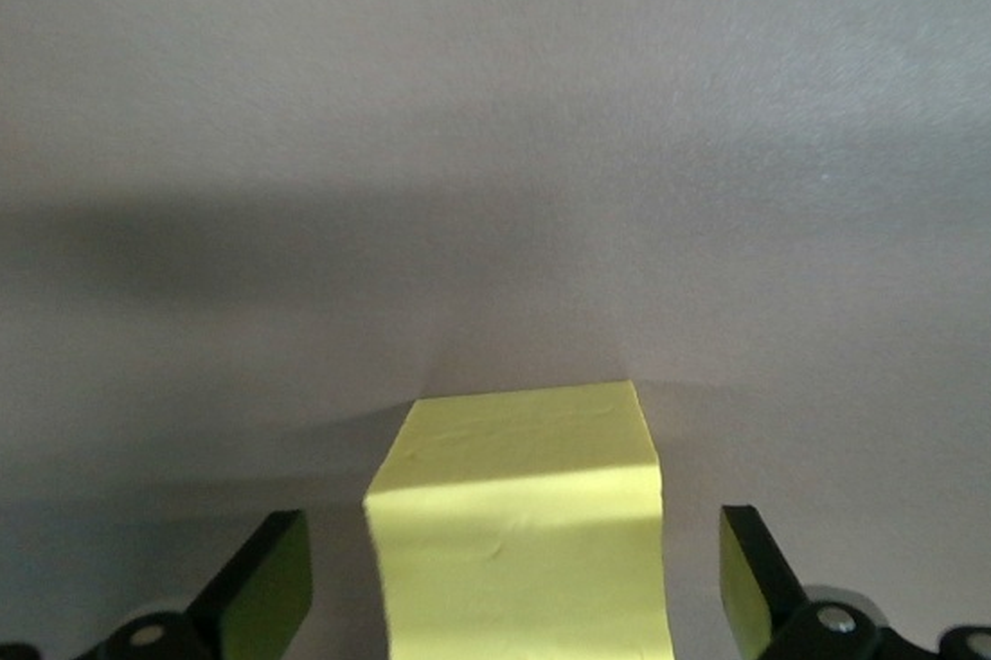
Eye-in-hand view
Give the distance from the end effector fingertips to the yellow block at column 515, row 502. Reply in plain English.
The yellow block at column 515, row 502 is located 2.9 centimeters from the end effector's fingertips.
